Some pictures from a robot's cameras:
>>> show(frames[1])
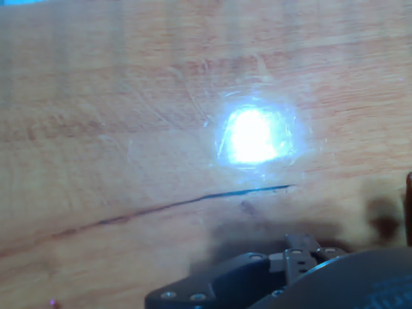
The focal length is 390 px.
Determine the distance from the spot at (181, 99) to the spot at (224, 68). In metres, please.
0.041

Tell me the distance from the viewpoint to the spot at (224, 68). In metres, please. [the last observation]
0.300

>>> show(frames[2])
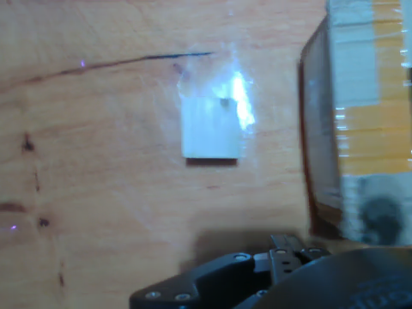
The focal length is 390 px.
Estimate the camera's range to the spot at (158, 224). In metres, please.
0.371

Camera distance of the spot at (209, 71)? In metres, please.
0.374

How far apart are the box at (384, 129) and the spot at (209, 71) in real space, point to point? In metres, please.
0.177

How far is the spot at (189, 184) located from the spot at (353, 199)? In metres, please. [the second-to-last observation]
0.123

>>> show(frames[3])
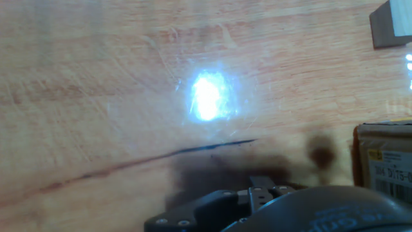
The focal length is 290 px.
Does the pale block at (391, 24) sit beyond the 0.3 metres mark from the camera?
no

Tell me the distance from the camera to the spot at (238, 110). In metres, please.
0.248

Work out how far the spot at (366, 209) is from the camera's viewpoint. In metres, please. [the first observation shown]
0.281

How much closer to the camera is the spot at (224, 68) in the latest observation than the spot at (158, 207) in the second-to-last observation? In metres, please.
0.122

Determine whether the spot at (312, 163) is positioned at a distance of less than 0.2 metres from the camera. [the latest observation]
no

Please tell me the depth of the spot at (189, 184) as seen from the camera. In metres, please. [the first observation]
0.295

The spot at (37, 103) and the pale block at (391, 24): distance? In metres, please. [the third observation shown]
0.292

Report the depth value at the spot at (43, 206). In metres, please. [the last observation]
0.241

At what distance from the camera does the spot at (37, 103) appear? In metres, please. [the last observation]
0.244

